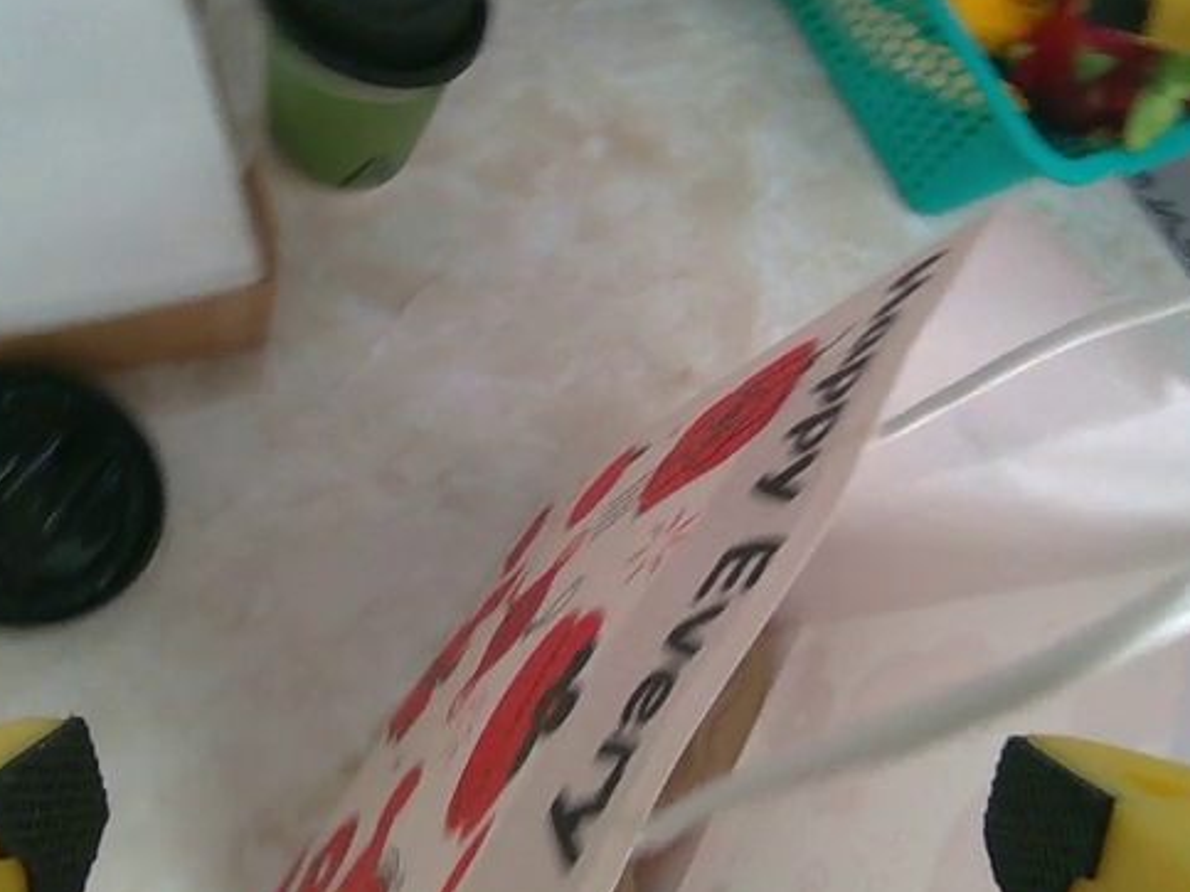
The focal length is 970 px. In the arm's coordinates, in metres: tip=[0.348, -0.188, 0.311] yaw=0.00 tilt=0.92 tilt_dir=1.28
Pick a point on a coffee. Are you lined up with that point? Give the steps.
Coffee: at (363, 30)
Spot straight below the gripper: (261, 820)
Offset right in the picture ≈ -0.007 m, after correcting for the viewing angle (in raw pixels, the point is right of the landing spot)
Offset up in the picture ≈ 0.249 m
Picture right, in the arm's axes = (cos(yaw), sin(yaw)) = (cos(0.00), sin(0.00)) = (1.000, 0.000)
Picture up, in the arm's axes = (-sin(yaw), cos(yaw)) = (0.000, 1.000)
Move = offset right × picture right + offset up × picture up = -0.007 × (1.000, 0.000) + 0.249 × (0.000, 1.000) = (-0.007, 0.249) m
Goal = tip + move = (0.348, -0.188) + (-0.007, 0.249) = (0.341, 0.061) m
Distance to move = √((-0.007)² + 0.249²) = 0.249 m
Lined up (within 0.02 m)? 0.249 ≥ 0.02, so no
